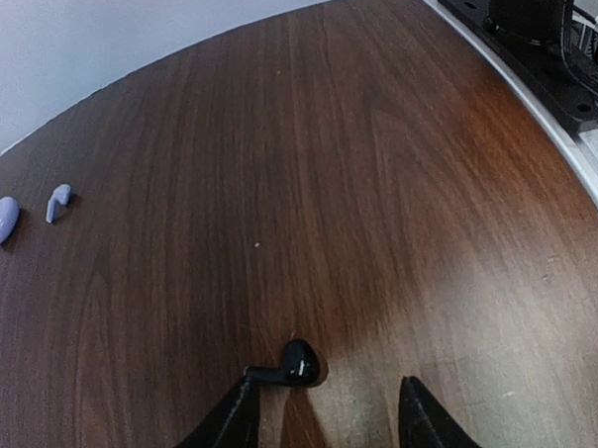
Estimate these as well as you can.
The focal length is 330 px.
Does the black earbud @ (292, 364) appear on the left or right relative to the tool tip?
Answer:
Left
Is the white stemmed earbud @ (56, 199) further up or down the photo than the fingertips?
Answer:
Up
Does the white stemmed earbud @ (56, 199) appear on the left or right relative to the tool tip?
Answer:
Left
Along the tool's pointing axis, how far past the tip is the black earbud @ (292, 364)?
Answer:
20 mm
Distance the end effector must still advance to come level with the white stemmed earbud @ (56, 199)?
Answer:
129 mm
